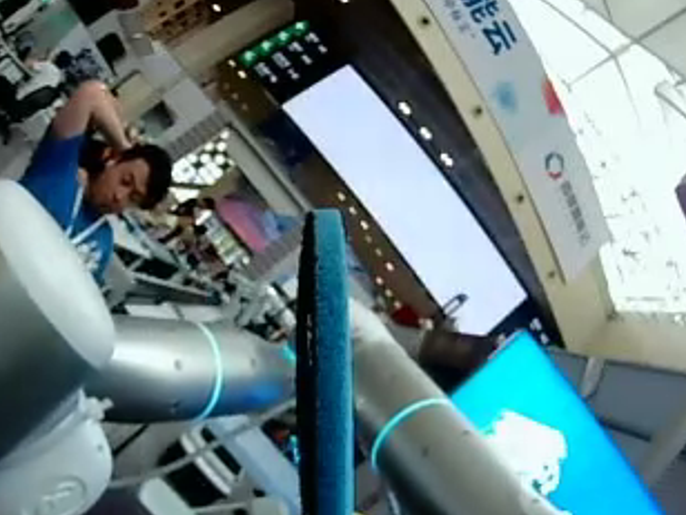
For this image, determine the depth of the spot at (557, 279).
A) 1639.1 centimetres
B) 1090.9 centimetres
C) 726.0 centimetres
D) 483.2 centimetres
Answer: C
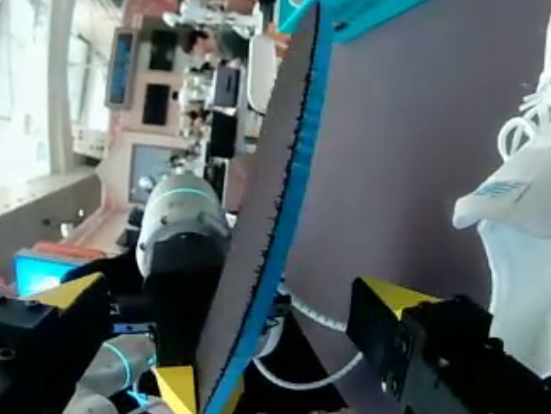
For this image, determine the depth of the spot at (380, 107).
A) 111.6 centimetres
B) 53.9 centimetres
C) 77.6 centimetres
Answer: B
